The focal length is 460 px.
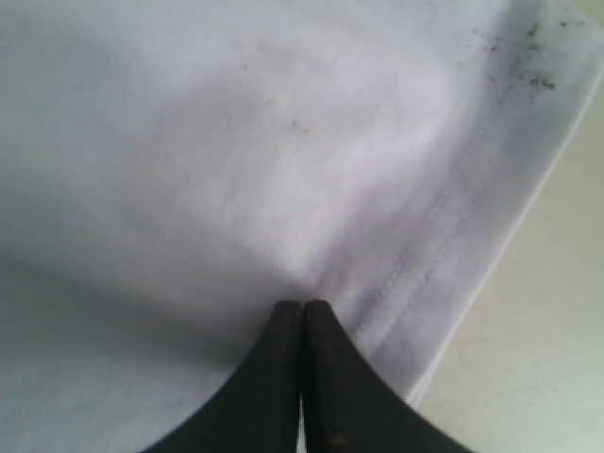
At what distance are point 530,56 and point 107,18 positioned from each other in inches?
4.28

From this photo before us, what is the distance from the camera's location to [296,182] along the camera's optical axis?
0.368ft

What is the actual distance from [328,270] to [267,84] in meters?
0.049

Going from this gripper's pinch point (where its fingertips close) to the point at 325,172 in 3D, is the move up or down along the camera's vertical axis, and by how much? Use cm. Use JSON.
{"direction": "up", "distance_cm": 4.1}

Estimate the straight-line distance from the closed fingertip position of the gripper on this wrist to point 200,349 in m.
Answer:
0.025

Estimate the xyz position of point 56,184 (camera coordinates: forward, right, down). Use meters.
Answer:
(0.096, -0.050, -0.005)

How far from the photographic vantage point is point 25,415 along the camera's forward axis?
103 millimetres

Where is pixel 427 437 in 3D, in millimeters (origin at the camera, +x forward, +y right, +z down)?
(64, 17, 31)

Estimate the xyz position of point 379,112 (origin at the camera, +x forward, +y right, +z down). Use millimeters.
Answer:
(115, 20, -24)

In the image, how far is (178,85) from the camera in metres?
0.100

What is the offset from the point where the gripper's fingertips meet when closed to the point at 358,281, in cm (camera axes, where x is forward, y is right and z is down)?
(0.5, 1.6, -1.2)

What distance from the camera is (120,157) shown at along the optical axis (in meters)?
0.099

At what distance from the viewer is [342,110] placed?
11.3 cm

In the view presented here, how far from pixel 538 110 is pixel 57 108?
4.77 inches

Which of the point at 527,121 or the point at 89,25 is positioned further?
the point at 527,121

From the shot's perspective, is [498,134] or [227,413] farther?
[498,134]

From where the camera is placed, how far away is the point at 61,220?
9.8 centimetres

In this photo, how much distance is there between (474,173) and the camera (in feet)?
0.428

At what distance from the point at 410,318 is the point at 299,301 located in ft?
0.110

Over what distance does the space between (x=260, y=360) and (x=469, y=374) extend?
7.7 cm

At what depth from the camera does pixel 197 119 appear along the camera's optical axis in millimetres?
103

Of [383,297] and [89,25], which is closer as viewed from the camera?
[89,25]

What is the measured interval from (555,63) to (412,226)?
61 millimetres

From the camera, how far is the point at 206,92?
0.336 feet

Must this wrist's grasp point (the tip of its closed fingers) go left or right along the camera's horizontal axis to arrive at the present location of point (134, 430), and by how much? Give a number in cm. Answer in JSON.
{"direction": "left", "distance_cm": 3.9}
